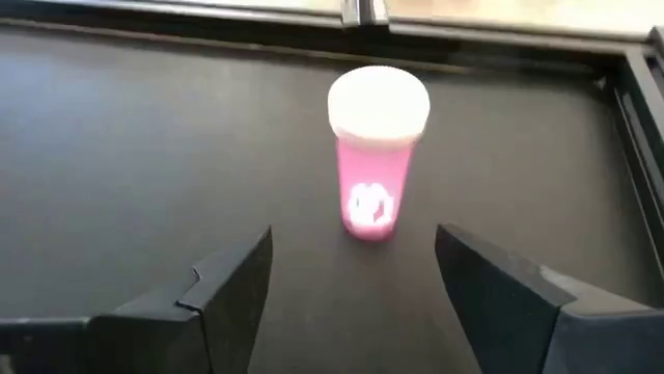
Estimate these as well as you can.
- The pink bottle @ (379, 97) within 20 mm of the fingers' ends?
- No
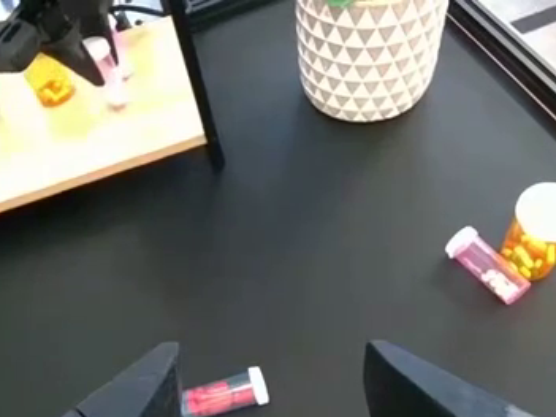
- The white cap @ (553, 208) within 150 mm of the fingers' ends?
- No
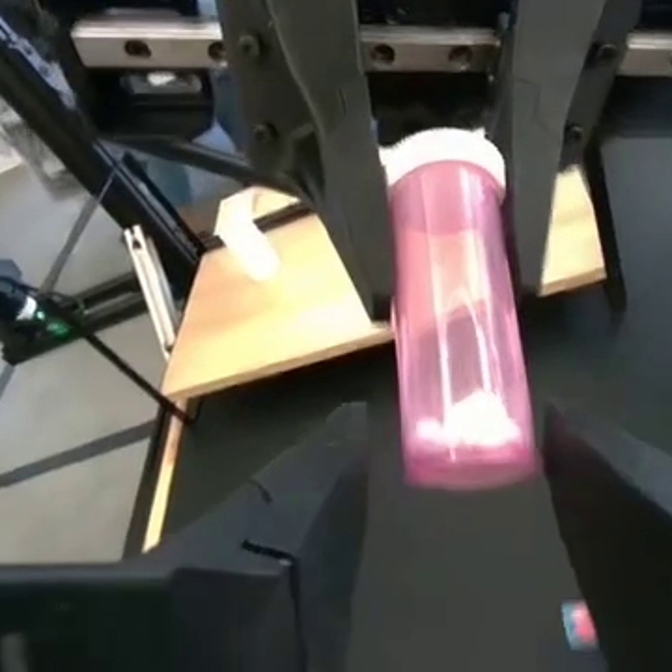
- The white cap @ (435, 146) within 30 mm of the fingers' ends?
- No
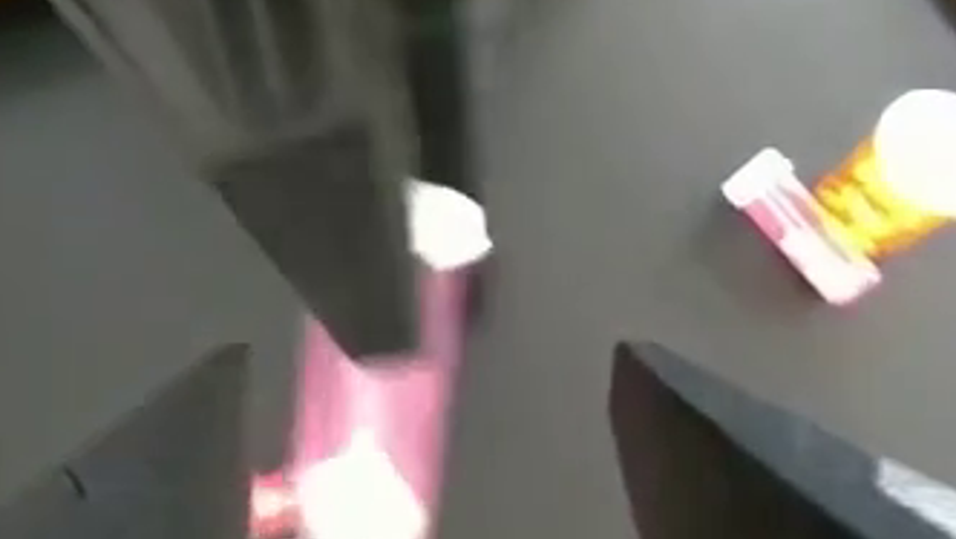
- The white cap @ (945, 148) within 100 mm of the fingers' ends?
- No
